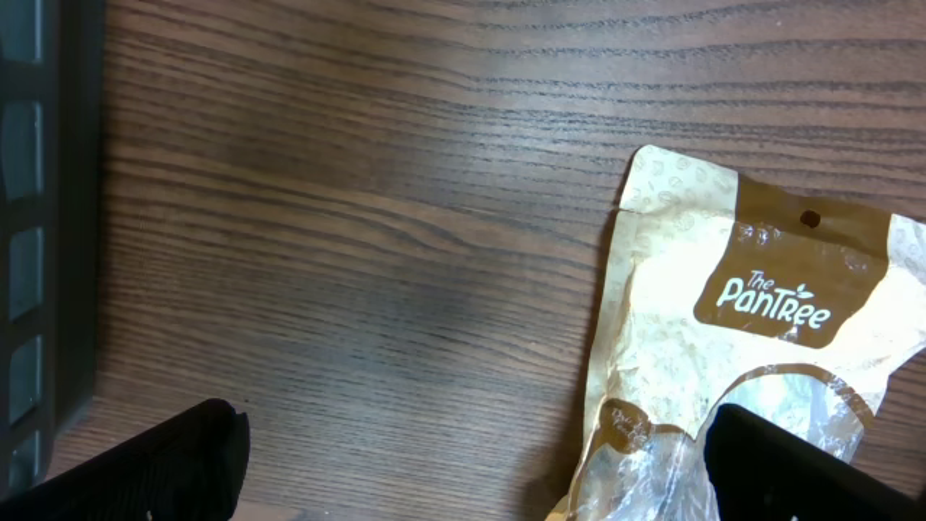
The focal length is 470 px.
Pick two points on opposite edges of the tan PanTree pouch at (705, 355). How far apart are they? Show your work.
Actual size ≈ 13.4 cm
Endpoints: (597, 331), (882, 396)
Size in the image = √((882 − 597)² + (396 − 331)²) = 292 px
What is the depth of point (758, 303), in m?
0.194
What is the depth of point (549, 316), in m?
0.207
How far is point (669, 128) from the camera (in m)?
0.186
